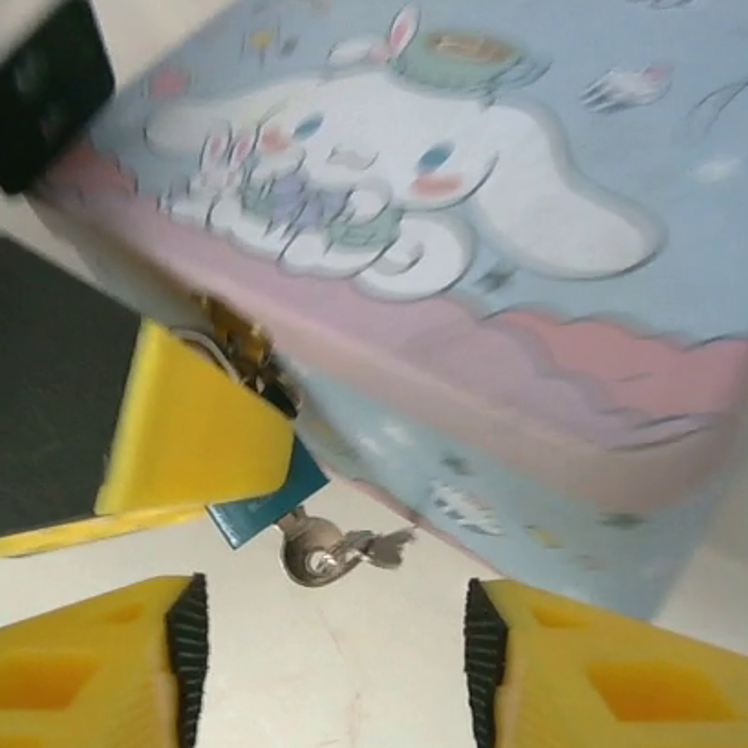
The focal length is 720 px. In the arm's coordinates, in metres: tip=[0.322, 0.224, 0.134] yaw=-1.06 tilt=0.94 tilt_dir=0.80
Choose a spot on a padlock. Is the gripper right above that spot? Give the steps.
Padlock: pixel (264, 512)
Going straight down, the gripper lands at: (494, 645)
Offset right in the image ~ -0.031 m
Offset up in the image ~ 0.023 m
Image right, in the arm's axes = (cos(yaw), sin(yaw)) = (cos(-1.06), sin(-1.06)) = (0.489, -0.872)
Image up, in the arm's axes = (-sin(yaw), cos(yaw)) = (0.872, 0.489)
Move = offset right * image right + offset up * image up = -0.031 * (0.489, -0.872) + 0.023 * (0.872, 0.489) = (0.005, 0.038) m
Goal = tip + move = (0.322, 0.224) + (0.005, 0.038) = (0.327, 0.262) m
Distance to move = sqrt(0.005**2 + 0.038**2) = 0.038 m
Lined up (within 0.02 m)? 0.038 >= 0.02, so no
